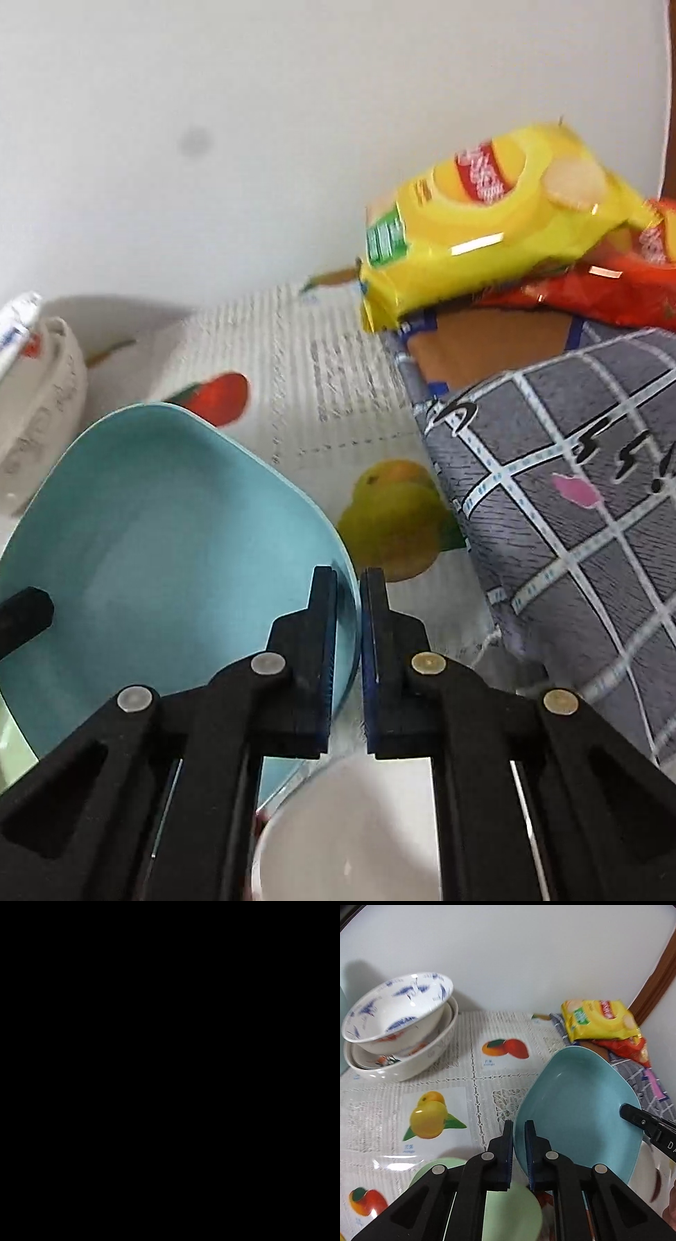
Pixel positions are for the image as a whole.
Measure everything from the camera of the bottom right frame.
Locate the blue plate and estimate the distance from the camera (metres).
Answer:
(577, 1111), 0.147 metres

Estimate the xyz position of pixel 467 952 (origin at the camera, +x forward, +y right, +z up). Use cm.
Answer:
(22.9, -8.0, 22.6)

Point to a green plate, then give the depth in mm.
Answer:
(510,1209), 129 mm

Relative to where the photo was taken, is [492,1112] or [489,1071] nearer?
[492,1112]

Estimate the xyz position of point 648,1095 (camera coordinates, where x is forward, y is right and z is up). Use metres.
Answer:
(0.254, 0.322, -0.045)

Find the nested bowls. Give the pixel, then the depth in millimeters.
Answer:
(399, 1038), 145 millimeters

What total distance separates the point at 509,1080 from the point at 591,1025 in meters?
0.202

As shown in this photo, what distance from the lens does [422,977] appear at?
21.6cm

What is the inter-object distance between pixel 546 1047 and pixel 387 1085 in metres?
0.293

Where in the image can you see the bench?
(479, 1091)

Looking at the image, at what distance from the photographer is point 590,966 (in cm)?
29.2

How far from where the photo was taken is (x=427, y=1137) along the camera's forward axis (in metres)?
0.166

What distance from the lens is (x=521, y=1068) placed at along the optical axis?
0.258 meters

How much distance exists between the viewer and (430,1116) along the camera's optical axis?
180 millimetres

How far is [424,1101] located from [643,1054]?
0.482 meters

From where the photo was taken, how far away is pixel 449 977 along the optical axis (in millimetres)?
261

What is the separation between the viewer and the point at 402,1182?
4.94 inches

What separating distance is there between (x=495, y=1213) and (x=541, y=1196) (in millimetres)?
62

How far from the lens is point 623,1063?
0.269 m

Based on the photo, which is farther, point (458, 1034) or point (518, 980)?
point (518, 980)

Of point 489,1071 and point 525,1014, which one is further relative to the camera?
point 525,1014
